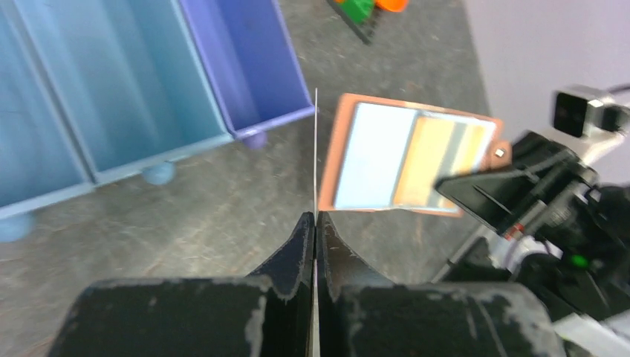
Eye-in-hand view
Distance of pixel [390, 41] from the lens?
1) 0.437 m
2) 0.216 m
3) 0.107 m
1
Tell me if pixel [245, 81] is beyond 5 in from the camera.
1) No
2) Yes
2
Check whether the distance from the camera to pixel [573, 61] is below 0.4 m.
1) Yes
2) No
2
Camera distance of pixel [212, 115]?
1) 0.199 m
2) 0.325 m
1
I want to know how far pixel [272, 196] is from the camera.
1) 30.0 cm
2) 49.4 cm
1
